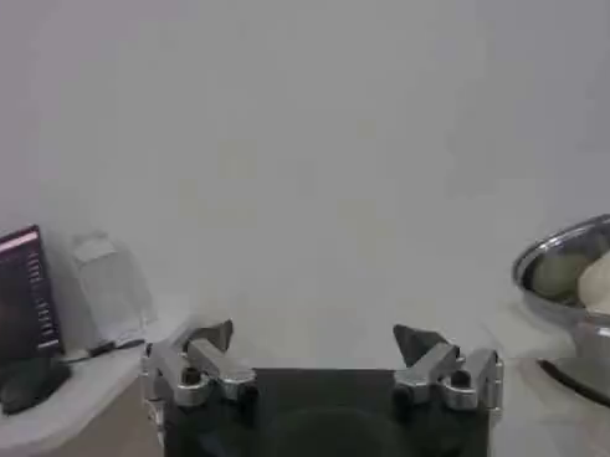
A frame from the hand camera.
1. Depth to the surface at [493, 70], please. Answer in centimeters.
The surface at [493, 70] has a depth from the camera of 61.3 centimeters.
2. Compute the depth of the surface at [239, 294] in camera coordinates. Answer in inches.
From the viewpoint of this photo, the surface at [239, 294] is 29.8 inches away.
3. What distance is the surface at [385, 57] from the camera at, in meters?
The estimated depth of the surface at [385, 57] from the camera is 0.639 meters.
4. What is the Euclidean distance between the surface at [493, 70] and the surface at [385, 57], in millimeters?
The vector from the surface at [493, 70] to the surface at [385, 57] has a length of 160 millimeters.
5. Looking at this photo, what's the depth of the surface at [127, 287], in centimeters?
In camera coordinates, the surface at [127, 287] has a depth of 76.9 centimeters.
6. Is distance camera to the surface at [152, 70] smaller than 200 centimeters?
Yep
